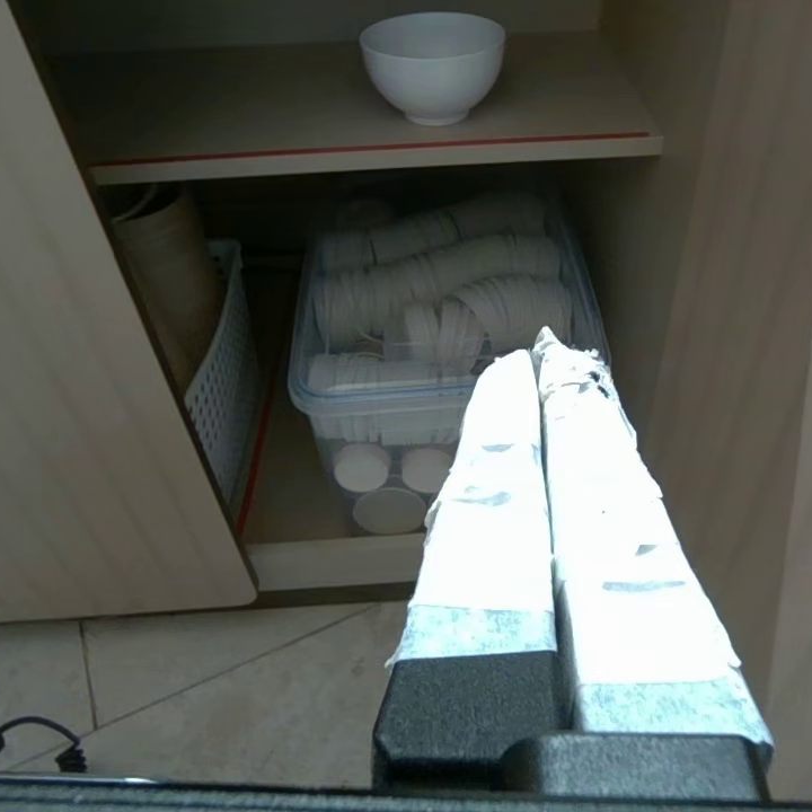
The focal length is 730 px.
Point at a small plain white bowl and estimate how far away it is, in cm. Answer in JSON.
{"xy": [416, 37], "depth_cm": 62.1}
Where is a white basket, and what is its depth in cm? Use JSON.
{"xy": [221, 398], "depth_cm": 78.9}
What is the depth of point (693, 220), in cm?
49.8
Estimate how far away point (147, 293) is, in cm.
76.3
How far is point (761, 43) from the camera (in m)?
0.380
